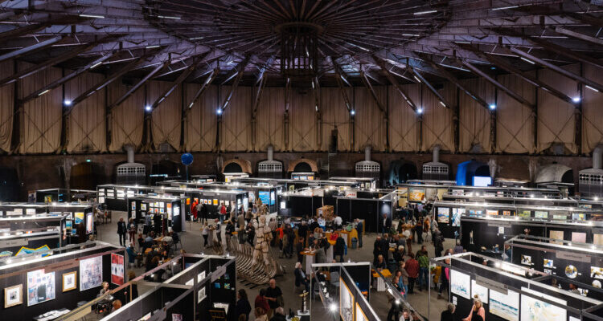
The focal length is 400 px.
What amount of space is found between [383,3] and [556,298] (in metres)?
12.5

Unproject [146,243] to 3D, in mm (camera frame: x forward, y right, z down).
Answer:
(15164, -5939, 3193)

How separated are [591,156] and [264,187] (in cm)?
2198

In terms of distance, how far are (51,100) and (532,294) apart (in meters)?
32.3

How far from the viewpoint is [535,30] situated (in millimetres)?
19641

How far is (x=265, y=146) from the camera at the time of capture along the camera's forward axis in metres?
40.7

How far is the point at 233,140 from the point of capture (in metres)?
39.9

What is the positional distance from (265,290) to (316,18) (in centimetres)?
1257

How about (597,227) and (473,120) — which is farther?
(473,120)

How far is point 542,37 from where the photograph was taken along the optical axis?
1997 cm

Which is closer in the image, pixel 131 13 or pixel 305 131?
pixel 131 13

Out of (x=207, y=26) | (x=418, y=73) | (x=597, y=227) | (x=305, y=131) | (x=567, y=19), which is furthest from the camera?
(x=305, y=131)

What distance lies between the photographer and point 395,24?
18766 millimetres

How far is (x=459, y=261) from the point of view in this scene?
35.2ft

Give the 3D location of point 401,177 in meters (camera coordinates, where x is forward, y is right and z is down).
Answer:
(45.31, 11.48, 1.98)

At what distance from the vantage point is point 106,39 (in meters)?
21.1

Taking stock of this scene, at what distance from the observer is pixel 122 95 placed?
3422 cm

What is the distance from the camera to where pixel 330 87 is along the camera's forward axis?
40.8 meters

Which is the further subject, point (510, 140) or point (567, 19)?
point (510, 140)

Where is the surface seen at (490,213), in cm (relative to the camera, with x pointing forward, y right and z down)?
(1842, 883, 245)

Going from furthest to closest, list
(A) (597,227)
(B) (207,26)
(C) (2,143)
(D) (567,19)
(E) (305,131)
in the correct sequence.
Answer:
(E) (305,131) > (C) (2,143) > (B) (207,26) > (D) (567,19) > (A) (597,227)

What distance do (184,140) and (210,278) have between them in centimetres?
3013

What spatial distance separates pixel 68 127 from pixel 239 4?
2115 cm
